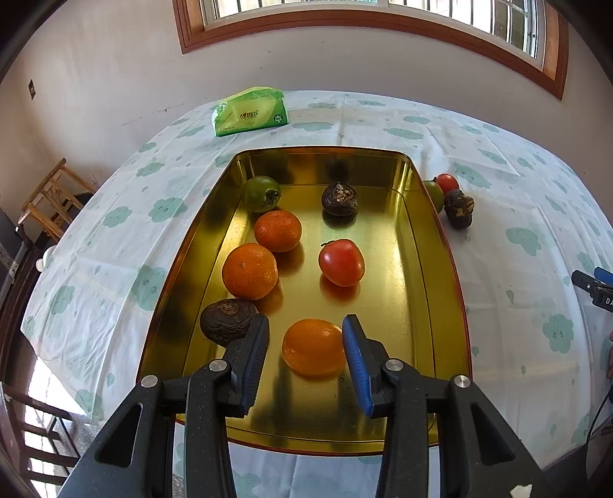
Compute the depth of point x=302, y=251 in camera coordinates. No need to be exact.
0.20 meters

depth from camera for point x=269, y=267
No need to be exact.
0.16 meters

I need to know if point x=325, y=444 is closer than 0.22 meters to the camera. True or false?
true

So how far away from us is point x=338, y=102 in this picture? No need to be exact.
0.45 meters

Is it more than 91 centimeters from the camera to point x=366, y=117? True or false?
false

